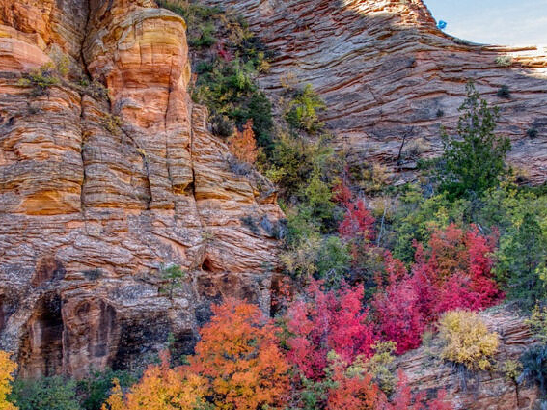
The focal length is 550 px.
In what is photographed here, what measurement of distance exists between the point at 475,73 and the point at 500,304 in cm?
2393

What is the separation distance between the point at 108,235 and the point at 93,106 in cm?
607

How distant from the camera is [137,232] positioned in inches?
795

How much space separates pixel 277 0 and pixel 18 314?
36732 mm

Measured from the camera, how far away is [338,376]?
16.8 m

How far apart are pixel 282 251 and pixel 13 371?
11618 mm

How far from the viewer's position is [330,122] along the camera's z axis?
38.6m

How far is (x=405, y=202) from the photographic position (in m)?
30.7

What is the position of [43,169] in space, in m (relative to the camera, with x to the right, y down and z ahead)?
(-8.05, -1.25, 18.78)

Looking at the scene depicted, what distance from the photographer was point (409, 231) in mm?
26087

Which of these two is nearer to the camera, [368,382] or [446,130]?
[368,382]

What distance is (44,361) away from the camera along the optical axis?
17.4m

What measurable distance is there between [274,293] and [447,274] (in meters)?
7.01

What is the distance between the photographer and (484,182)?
91.1ft

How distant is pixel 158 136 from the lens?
23.5 metres

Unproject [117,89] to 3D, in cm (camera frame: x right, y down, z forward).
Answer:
(-696, -515, 2403)

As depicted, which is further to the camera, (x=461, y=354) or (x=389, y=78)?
(x=389, y=78)

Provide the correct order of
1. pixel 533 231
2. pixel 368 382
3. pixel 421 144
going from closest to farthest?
pixel 368 382
pixel 533 231
pixel 421 144

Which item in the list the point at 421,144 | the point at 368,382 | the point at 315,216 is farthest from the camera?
the point at 421,144

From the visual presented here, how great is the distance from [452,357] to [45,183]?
14468mm

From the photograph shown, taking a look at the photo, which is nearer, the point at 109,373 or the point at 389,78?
the point at 109,373

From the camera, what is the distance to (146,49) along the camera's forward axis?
2398 centimetres

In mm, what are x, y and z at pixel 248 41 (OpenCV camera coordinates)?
(-1998, -12732, 42832)
